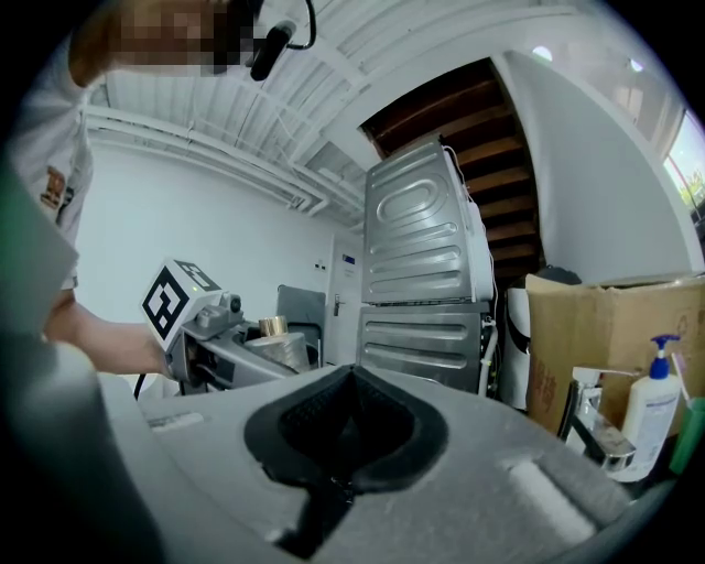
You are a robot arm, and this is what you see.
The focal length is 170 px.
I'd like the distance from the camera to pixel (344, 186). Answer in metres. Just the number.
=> 1.93
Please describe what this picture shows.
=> A fisheye view over a grey gripper with black fingertips shows a person's arm beside another device bearing a black-and-white marker cube, with stacked metal-backed appliances, a cardboard box and a white pump bottle with a blue top in a white-walled room.
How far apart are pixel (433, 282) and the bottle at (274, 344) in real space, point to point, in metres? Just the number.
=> 0.56
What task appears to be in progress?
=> A person appears to be using a hand-held gripper to handle a pale, cylindrical object with a gold-coloured top, though the exact purpose is unclear.
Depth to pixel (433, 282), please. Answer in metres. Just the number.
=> 0.57
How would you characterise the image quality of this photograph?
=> The image is fairly bright but somewhat soft, with strong fisheye distortion and dark corners.
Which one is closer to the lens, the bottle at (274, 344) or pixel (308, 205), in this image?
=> bottle at (274, 344)
